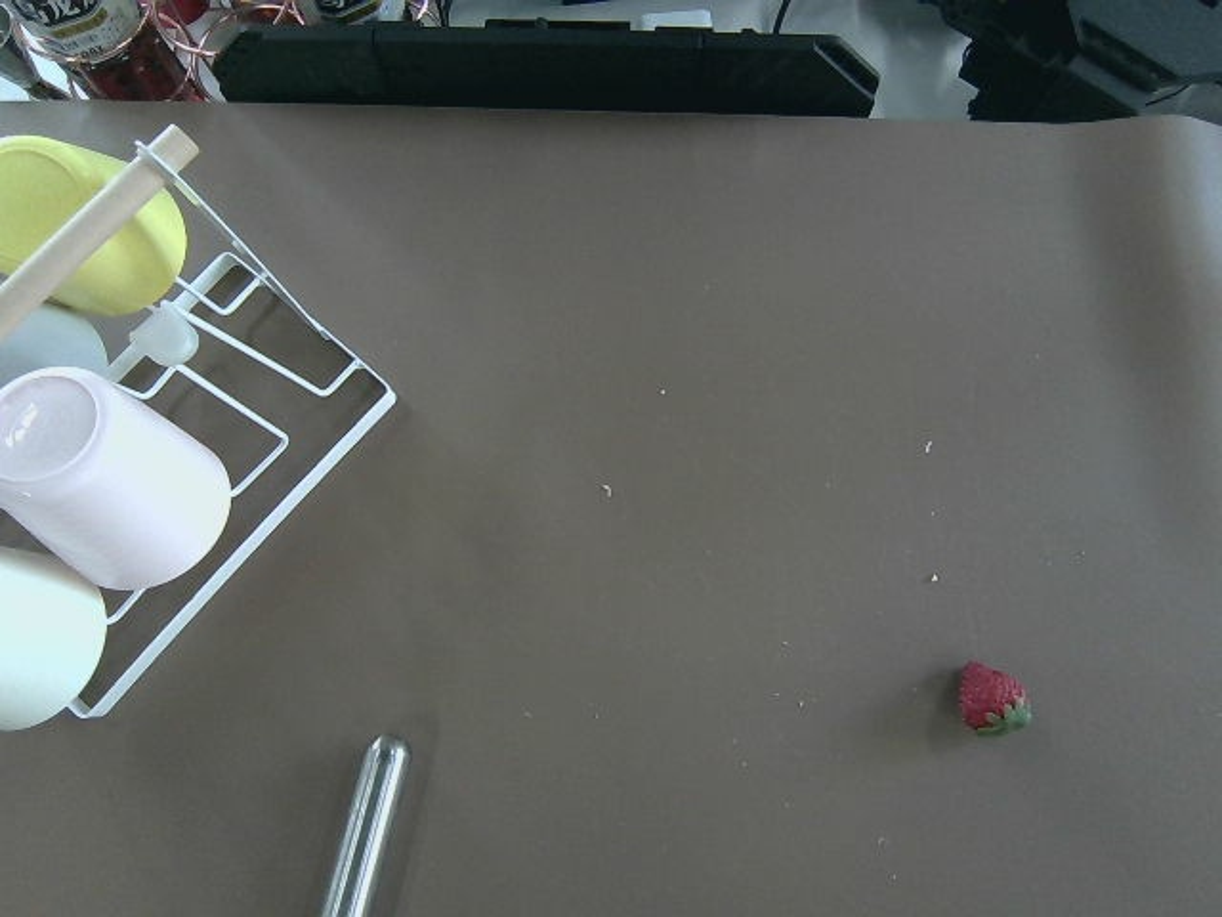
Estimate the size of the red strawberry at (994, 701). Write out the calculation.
True size ≈ 3.1 cm
Opposite edges: (994, 669), (994, 734)
Apparent size = 734 - 669 = 65 px
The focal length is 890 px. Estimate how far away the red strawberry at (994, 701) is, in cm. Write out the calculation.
Distance from the camera = focal length · true size / apparent size = 890 · 3.1 / 65 = 42.4 cm
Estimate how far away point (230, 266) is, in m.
0.513
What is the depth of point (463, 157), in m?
0.531
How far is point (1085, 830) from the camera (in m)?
0.437
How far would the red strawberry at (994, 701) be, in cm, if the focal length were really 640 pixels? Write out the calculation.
Distance from the camera = focal length · true size / apparent size = 640 · 3.1 / 65 = 30.5 cm
